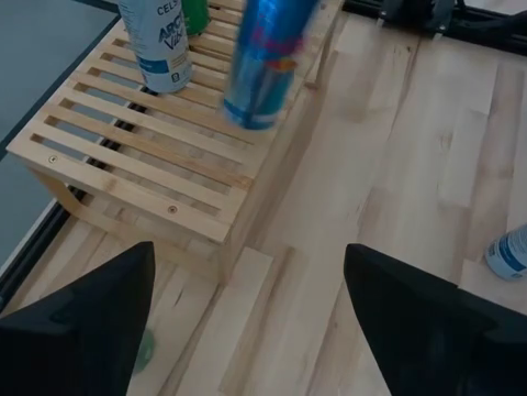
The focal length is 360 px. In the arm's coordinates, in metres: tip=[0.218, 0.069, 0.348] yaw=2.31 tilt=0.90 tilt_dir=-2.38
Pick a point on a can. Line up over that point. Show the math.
Can: at (262, 61)
Going straight down, the gripper lands at: (244, 378)
Gap right in the picture ≈ 0.015 m
Gap up in the picture ≈ 0.175 m
Picture right, in the arm's axes = (cos(yaw), sin(yaw)) = (cos(2.31), sin(2.31)) = (-0.674, 0.739)
Picture up, in the arm's axes = (-sin(yaw), cos(yaw)) = (-0.739, -0.674)
Move = gap right × picture right + gap up × picture up = 0.015 × (-0.674, 0.739) + 0.175 × (-0.739, -0.674) = (-0.139, -0.107) m
Target = tip + move = (0.218, 0.069) + (-0.139, -0.107) = (0.079, -0.038) m
Distance to move = √((-0.139)² + (-0.107)²) = 0.175 m
Lined up to begin with (within 0.02 m)? 0.175 ≥ 0.02, so no
